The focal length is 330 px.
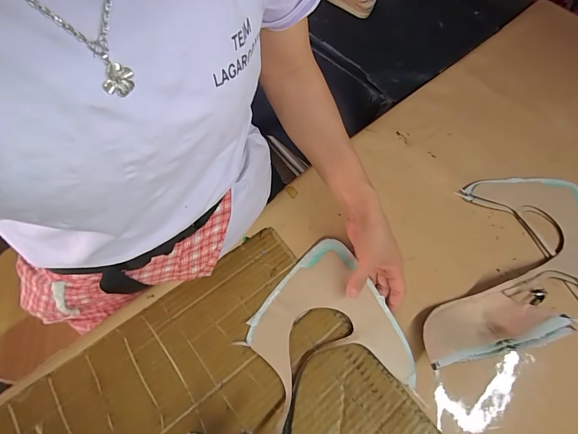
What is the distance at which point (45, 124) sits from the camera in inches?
6.77

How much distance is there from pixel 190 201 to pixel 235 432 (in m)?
0.267

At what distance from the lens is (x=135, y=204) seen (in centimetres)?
26.4

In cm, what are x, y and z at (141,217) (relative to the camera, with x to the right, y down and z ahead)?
(-12.7, -0.1, 28.6)

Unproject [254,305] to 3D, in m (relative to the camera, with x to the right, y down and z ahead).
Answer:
(-0.046, 0.116, 0.450)

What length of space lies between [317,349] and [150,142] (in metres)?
0.331

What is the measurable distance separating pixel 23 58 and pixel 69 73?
0.019 meters

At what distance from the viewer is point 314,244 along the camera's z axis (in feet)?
1.614

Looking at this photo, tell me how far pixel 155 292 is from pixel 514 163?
2.004 feet

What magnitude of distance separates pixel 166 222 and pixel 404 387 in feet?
1.127

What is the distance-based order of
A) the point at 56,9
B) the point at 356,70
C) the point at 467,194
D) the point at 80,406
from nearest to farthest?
the point at 56,9, the point at 80,406, the point at 467,194, the point at 356,70

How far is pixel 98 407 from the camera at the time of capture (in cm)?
39.6

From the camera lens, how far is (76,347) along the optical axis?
421 millimetres

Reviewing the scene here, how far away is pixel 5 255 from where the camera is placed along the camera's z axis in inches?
25.87

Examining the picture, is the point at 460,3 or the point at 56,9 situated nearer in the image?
the point at 56,9

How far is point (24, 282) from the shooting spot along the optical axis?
431mm

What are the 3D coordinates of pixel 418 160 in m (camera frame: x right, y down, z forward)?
(0.230, -0.101, 0.575)

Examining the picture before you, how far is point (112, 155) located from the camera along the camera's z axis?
0.206 meters

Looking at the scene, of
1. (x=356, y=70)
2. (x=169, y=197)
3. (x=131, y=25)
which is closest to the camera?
(x=131, y=25)

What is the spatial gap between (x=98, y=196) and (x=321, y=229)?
333 millimetres

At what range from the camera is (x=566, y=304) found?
0.495 metres

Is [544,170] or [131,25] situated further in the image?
[544,170]

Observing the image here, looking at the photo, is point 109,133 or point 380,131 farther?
point 380,131
